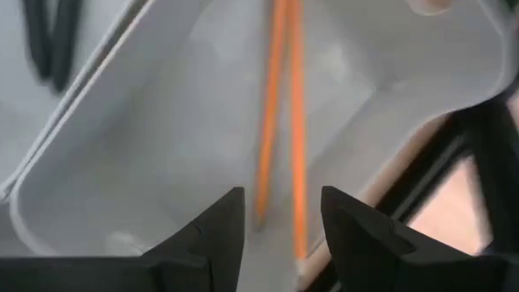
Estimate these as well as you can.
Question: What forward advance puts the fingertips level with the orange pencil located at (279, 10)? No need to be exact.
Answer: About 0.10 m along the axis.

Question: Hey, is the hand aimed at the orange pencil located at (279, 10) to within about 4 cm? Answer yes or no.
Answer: no

